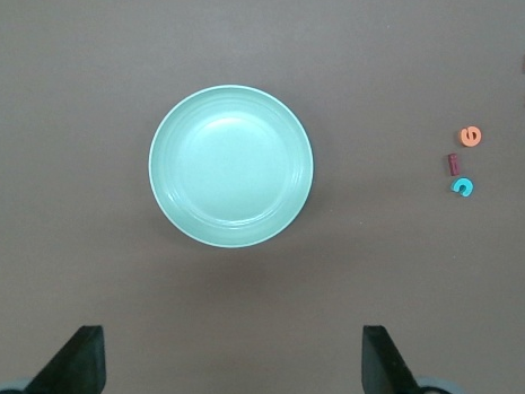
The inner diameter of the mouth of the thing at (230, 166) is 19 cm.
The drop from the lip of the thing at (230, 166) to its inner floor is 2 cm.
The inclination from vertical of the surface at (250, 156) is 88 degrees.
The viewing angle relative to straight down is 11 degrees.
